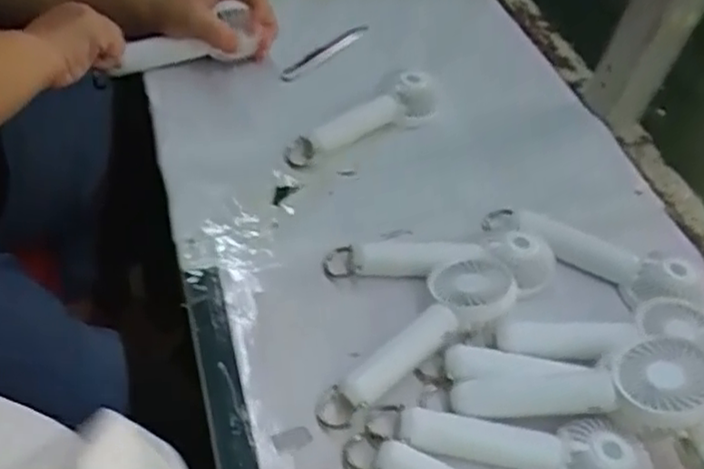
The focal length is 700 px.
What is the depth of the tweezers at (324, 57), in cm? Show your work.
Edges: (281, 78), (368, 27)
True span across the line of sight ≈ 10.1 cm
Span in the image = √((368 - 281)² + (78 - 27)²) = 101 px
Distance = focal length · true span / span in the image = 700 · 10.1 / 101 = 70.0 cm
